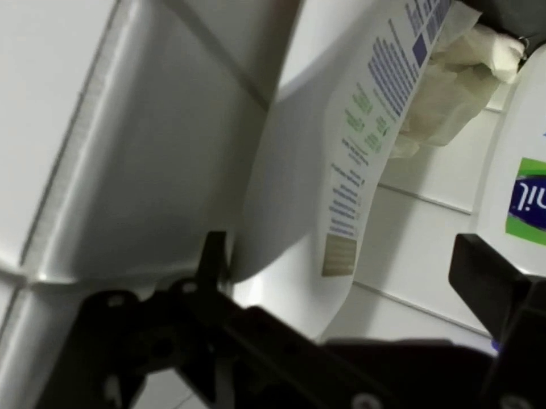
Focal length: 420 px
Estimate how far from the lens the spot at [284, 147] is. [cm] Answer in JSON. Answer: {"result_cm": 14.0}
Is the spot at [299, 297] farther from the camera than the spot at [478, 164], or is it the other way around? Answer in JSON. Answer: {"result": "spot at [478, 164]"}
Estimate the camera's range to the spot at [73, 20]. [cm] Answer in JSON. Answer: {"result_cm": 9.4}
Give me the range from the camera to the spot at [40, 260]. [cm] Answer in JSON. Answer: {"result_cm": 9.1}
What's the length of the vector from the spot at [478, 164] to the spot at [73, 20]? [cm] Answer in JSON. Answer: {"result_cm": 25.6}
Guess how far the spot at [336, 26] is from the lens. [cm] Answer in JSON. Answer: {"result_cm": 14.0}
